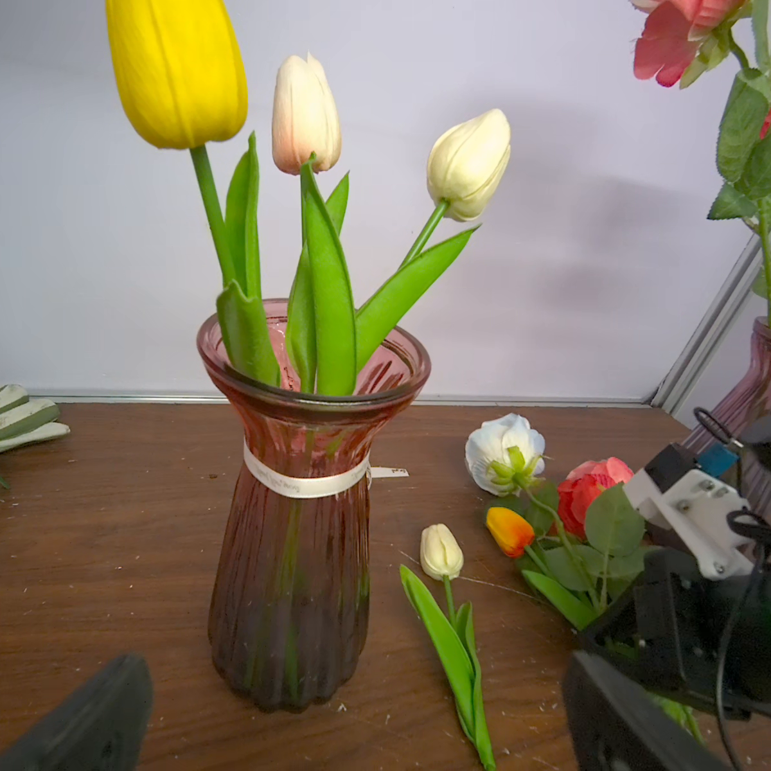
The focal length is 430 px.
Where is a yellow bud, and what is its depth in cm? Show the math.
Pixel: (177, 60)
Edges: (116, 78), (241, 62)
Size in the image = sqrt((241 - 116)^2 + (78 - 62)^2) = 126 px
Physical size ≈ 3.3 cm
Distance from the camera = focal length * physical size / size in the image = 430 * 3.3 / 126 = 11.3 cm
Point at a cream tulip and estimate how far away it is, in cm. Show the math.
Pixel: (306, 126)
Edges: (273, 114), (337, 114)
Size in the image = 337 - 273 = 64 px
Physical size ≈ 3.0 cm
Distance from the camera = focal length * physical size / size in the image = 430 * 3.0 / 64 = 20.2 cm
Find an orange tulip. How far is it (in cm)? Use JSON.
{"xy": [511, 531], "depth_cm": 39.5}
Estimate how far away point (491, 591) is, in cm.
37.4
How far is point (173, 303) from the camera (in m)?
0.496
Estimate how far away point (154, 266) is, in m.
0.471
